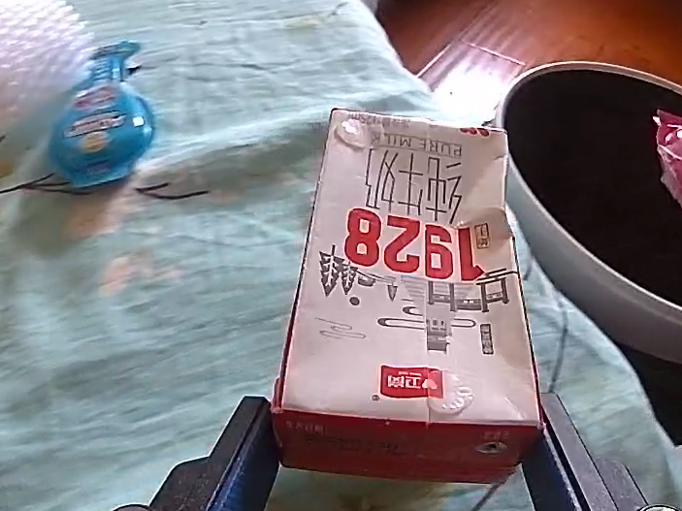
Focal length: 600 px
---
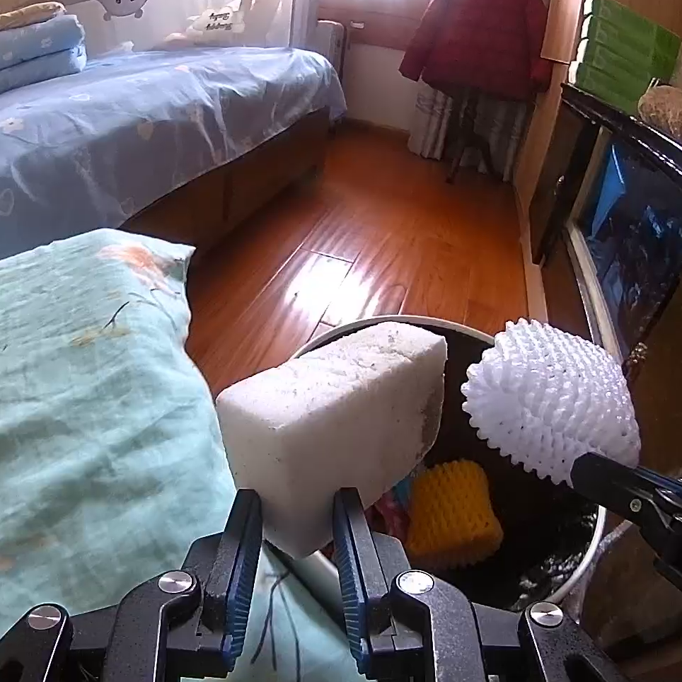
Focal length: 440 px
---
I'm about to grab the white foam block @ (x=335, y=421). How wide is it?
48 mm
